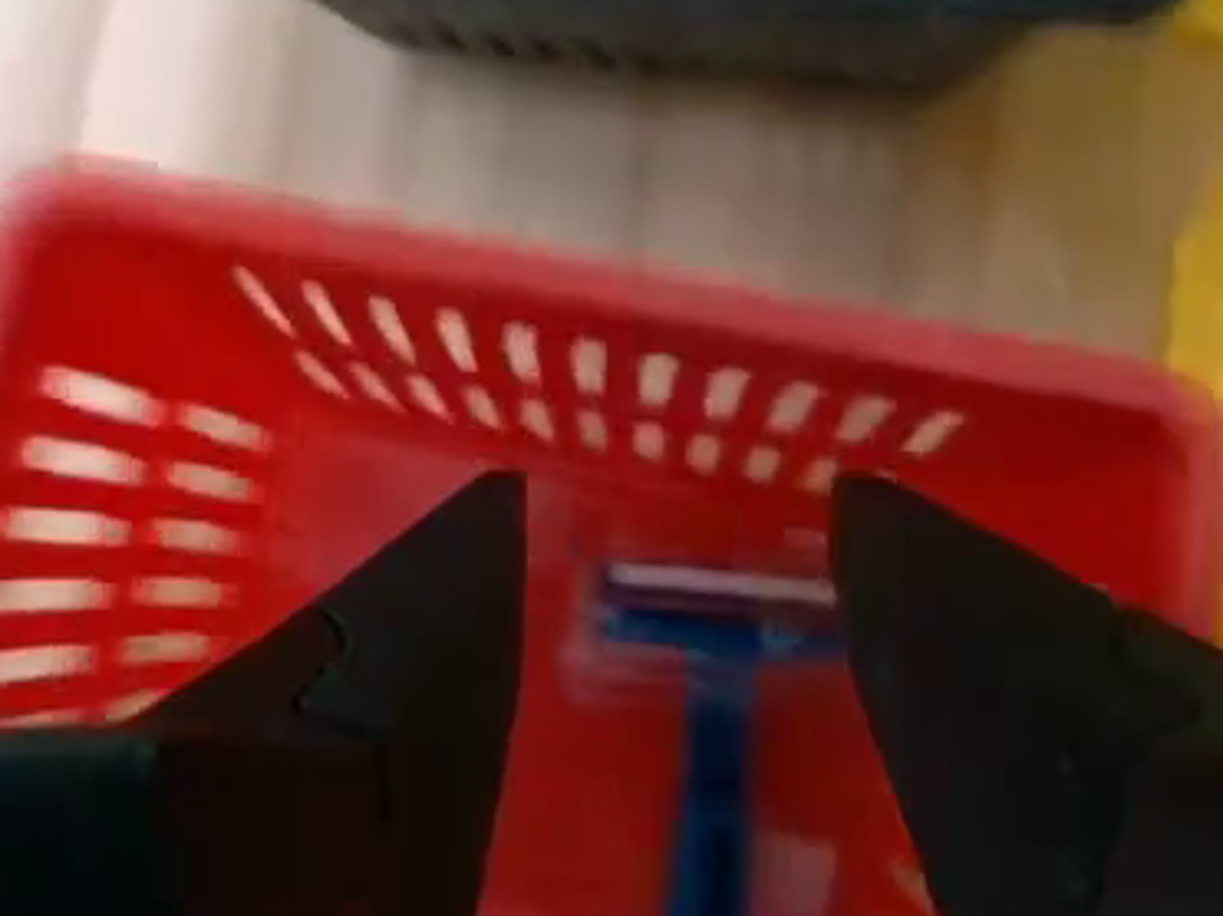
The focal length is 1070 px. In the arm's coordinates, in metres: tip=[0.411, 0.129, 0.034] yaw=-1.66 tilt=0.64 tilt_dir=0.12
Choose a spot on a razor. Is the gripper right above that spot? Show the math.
Razor: pixel (700, 696)
Spot straight below the gripper: (706, 557)
Gap right in the image: about -0.001 m
Gap up in the image: about -0.018 m
Image right, in the arm's axes = (cos(yaw), sin(yaw)) = (cos(-1.66), sin(-1.66)) = (-0.089, -0.996)
Image up, in the arm's axes = (-sin(yaw), cos(yaw)) = (0.996, -0.089)
Move = gap right * image right + gap up * image up = -0.001 * (-0.089, -0.996) + (-0.018) * (0.996, -0.089) = (-0.018, 0.003) m
Target = tip + move = (0.411, 0.129) + (-0.018, 0.003) = (0.393, 0.132) m
Length of the move = sqrt((-0.018)^2 + 0.003^2) = 0.018 m
Lined up (within 0.02 m)? 0.018 < 0.02, so yes
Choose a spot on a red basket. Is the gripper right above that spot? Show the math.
Red basket: pixel (370, 472)
Spot straight below the gripper: (706, 557)
Gap right in the image: about -0.046 m
Gap up in the image: about 0.012 m
Image right, in the arm's axes = (cos(yaw), sin(yaw)) = (cos(-1.66), sin(-1.66)) = (-0.089, -0.996)
Image up, in the arm's axes = (-sin(yaw), cos(yaw)) = (0.996, -0.089)
Move = gap right * image right + gap up * image up = -0.046 * (-0.089, -0.996) + 0.012 * (0.996, -0.089) = (0.016, 0.045) m
Target = tip + move = (0.411, 0.129) + (0.016, 0.045) = (0.427, 0.174) m
Length of the move = sqrt(0.016^2 + 0.045^2) = 0.048 m
Lined up (within 0.02 m)? 0.048 >= 0.02, so no
